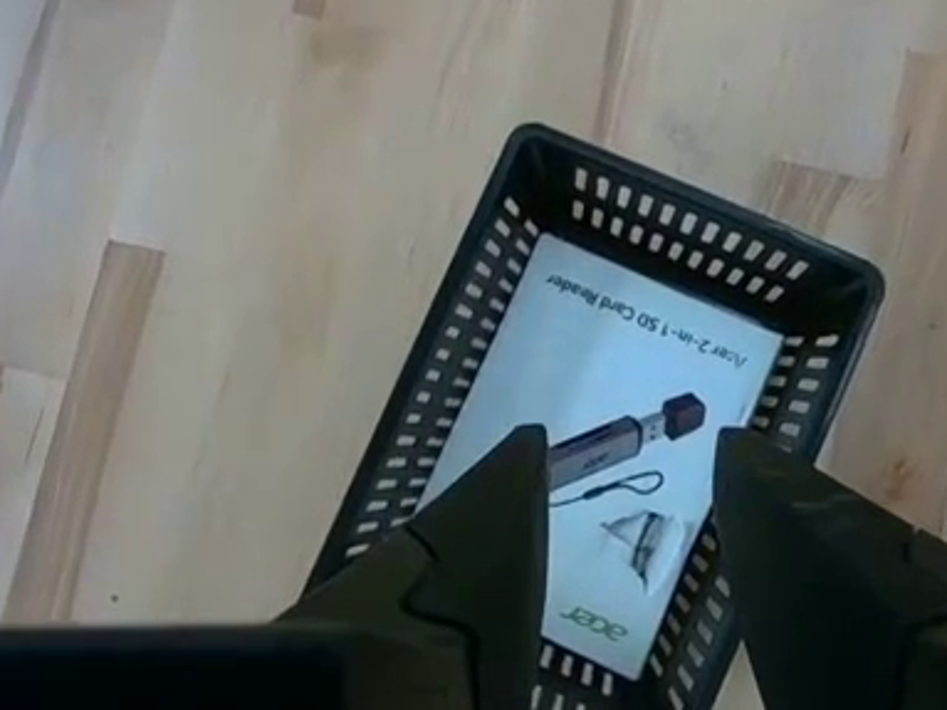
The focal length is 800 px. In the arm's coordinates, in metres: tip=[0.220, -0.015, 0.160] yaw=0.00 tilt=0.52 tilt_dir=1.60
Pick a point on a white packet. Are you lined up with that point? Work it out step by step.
White packet: pixel (624, 471)
Spot straight below the gripper: (604, 459)
Gap right in the picture: about 0.006 m
Gap up in the picture: about -0.004 m
Picture right, in the arm's axes = (cos(yaw), sin(yaw)) = (cos(0.00), sin(0.00)) = (1.000, 0.000)
Picture up, in the arm's axes = (-sin(yaw), cos(yaw)) = (0.000, 1.000)
Move = gap right * picture right + gap up * picture up = 0.006 * (1.000, 0.000) + (-0.004) * (0.000, 1.000) = (0.006, -0.004) m
Goal = tip + move = (0.220, -0.015) + (0.006, -0.004) = (0.226, -0.019) m
Length of the move = sqrt(0.006^2 + (-0.004)^2) = 0.007 m
Lined up (within 0.02 m)? 0.007 < 0.02, so yes
